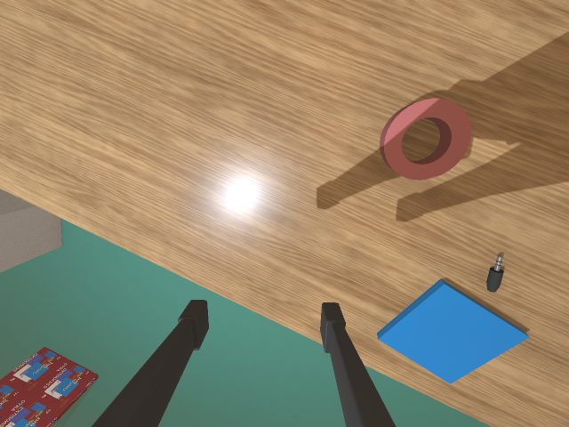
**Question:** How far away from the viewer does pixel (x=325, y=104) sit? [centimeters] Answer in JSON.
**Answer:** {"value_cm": 18.2}

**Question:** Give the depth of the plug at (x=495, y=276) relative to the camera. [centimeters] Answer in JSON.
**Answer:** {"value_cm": 19.2}

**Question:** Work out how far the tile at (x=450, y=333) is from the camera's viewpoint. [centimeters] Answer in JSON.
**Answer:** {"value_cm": 22.1}

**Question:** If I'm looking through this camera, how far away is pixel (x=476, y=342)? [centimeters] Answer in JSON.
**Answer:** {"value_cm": 21.9}

